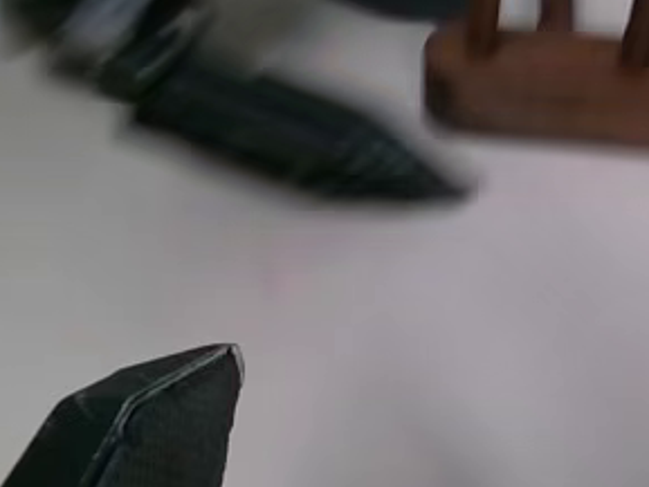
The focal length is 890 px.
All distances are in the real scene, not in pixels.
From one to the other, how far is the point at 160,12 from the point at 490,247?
0.09m

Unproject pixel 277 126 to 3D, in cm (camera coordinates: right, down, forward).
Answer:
(-0.9, -2.4, 19.5)

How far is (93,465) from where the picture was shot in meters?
0.07

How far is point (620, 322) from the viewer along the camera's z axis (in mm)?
179

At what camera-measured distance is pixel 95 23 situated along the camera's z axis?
18.7cm

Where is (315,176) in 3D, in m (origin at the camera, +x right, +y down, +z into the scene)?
(-0.001, -0.014, 0.199)

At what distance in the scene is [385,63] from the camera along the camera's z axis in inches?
9.44

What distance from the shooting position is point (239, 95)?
195 millimetres

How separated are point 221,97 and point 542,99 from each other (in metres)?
0.08

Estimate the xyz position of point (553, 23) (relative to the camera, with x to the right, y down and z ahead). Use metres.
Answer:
(0.060, -0.058, 0.232)

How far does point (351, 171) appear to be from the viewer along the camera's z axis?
0.20 m

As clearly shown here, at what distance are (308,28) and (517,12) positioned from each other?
0.06 m

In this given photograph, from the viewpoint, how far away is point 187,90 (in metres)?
0.20

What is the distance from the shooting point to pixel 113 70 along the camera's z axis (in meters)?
0.19

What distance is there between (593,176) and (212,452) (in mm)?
142

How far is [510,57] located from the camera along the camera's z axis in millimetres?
215
